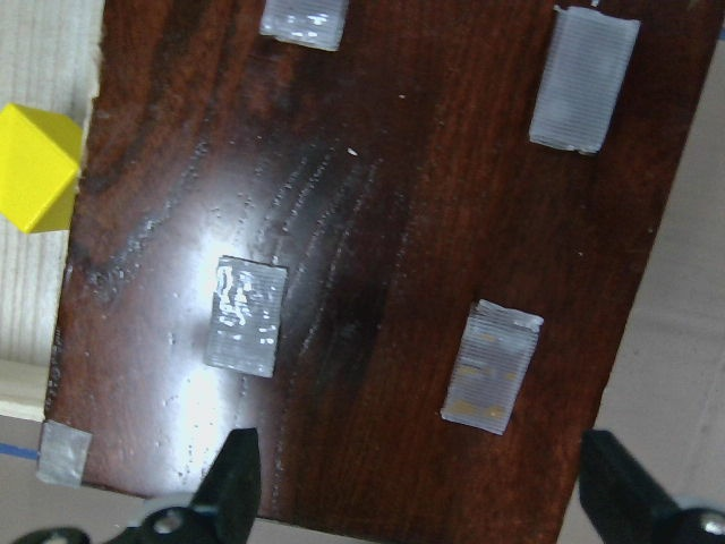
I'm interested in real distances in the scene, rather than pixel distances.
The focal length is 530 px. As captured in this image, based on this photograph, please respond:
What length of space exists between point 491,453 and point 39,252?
0.314 m

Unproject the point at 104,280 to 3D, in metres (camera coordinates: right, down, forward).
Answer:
(-0.116, 0.004, 0.229)

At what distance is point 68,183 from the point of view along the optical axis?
270 millimetres

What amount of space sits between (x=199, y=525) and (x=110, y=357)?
15.3 centimetres

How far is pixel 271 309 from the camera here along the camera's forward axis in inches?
9.05

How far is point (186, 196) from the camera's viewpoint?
225mm

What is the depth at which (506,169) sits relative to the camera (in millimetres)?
225

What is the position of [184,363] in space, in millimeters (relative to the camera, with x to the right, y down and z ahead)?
(-83, 41, 235)

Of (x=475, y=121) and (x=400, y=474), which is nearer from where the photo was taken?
(x=475, y=121)

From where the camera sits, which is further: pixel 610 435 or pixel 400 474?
pixel 400 474

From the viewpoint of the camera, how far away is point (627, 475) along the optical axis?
11.4cm

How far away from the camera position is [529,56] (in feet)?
0.712

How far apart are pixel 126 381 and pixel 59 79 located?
0.588ft

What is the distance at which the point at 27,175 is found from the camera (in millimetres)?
269

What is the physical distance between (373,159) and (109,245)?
11.9 centimetres

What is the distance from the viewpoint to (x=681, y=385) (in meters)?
0.436

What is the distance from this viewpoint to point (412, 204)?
0.226m

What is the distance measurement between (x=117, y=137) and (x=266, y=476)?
0.163m

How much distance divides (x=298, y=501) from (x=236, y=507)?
0.136m

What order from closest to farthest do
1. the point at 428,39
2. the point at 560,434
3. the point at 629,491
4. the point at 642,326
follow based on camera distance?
the point at 629,491 → the point at 428,39 → the point at 560,434 → the point at 642,326

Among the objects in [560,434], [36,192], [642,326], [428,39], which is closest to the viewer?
[428,39]

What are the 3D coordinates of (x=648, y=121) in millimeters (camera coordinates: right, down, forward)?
(116, -63, 222)
